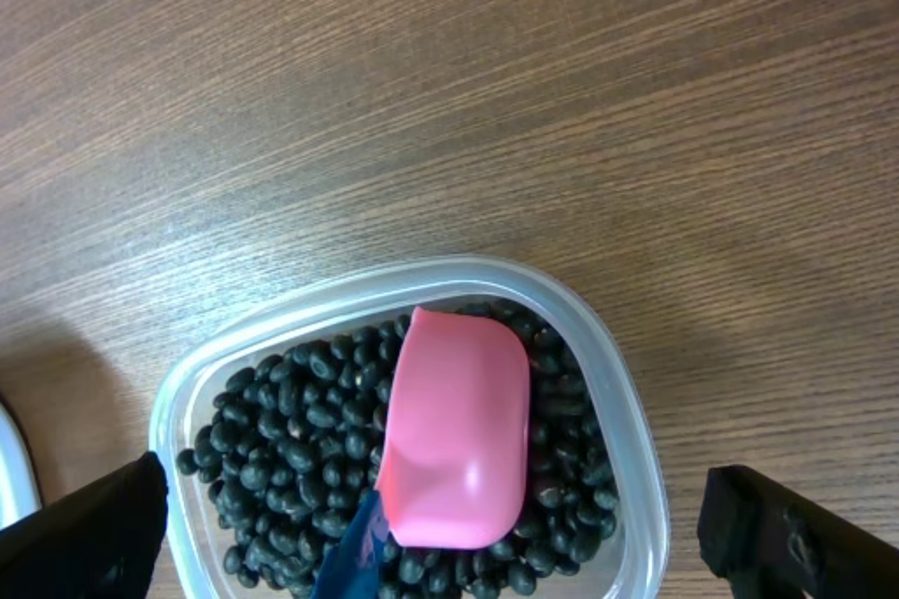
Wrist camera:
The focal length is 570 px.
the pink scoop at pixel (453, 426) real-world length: 66 millimetres
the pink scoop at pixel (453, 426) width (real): 42 millimetres
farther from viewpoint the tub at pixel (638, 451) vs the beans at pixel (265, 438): The beans
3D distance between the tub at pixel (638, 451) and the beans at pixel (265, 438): 124 millimetres
